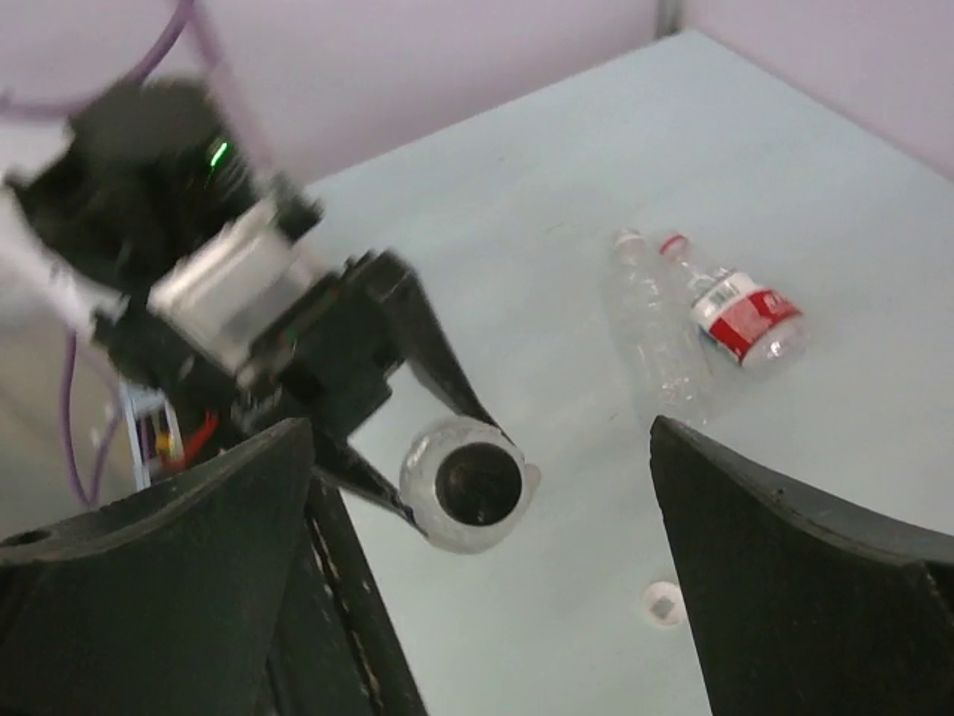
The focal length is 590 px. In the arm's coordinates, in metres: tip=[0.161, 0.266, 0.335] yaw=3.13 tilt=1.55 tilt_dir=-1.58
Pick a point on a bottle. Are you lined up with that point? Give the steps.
Bottle: pixel (747, 316)
Spot straight below the gripper: (539, 666)
Error right in the image ≈ 0.192 m
Error up in the image ≈ 0.249 m
Image right, in the arm's axes = (cos(yaw), sin(yaw)) = (cos(3.13), sin(3.13)) = (-1.000, 0.012)
Image up, in the arm's axes = (-sin(yaw), cos(yaw)) = (-0.012, -1.000)
Move = error right × image right + error up × image up = 0.192 × (-1.000, 0.012) + 0.249 × (-0.012, -1.000) = (-0.195, -0.247) m
New position = tip + move = (0.161, 0.266) + (-0.195, -0.247) = (-0.034, 0.019) m
Length of the move = √((-0.195)² + (-0.247)²) = 0.315 m
Lined up (within 0.02 m)? 0.315 ≥ 0.02, so no
